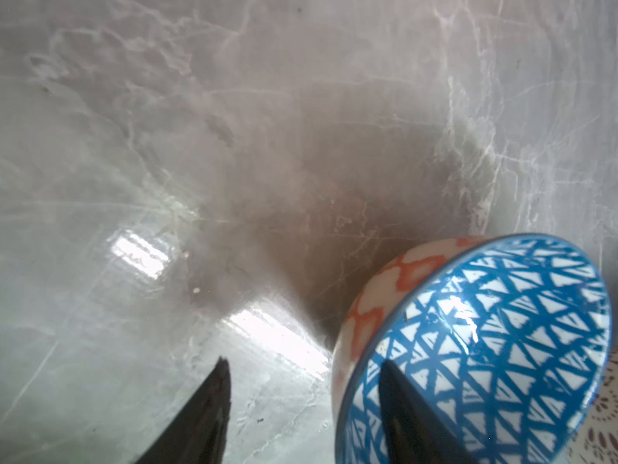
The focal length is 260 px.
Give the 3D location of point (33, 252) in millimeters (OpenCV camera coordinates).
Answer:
(-102, 7, 95)

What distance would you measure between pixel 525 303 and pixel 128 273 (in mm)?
175

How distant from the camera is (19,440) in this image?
10.9cm

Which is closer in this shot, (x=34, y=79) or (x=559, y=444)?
(x=34, y=79)

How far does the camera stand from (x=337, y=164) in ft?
0.387

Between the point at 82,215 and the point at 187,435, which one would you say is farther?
the point at 82,215

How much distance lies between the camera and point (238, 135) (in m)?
0.104

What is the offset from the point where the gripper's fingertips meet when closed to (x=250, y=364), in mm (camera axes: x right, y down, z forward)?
(-28, 11, 34)

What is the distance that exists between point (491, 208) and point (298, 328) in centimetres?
12.5

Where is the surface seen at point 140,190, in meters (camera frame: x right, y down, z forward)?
(-0.065, -0.015, 0.099)

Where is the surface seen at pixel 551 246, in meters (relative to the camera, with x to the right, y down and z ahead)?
(0.080, 0.004, 0.086)

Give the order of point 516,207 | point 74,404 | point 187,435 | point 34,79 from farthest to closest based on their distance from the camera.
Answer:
point 516,207 > point 74,404 > point 34,79 > point 187,435

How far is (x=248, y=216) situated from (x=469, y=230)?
0.121 m

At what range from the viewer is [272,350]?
0.131m

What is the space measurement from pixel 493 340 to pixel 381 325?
10.1 centimetres

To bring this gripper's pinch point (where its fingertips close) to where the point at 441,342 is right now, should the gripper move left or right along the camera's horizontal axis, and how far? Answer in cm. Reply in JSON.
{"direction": "right", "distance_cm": 7.4}

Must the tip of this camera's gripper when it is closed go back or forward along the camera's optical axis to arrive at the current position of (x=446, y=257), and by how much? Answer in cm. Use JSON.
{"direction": "back", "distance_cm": 1.7}

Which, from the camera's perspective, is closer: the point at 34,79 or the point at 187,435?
the point at 187,435

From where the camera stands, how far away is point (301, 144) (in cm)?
11.2

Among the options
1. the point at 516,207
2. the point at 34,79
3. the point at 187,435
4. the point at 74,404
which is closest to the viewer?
the point at 187,435

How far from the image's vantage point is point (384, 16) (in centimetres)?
10.9

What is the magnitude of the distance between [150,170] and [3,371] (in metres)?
0.094

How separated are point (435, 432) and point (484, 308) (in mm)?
93

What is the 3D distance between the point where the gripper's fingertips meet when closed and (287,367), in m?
0.045

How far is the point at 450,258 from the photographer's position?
0.077m

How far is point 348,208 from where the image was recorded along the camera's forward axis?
4.89 inches

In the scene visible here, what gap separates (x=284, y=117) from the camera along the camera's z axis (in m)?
0.107
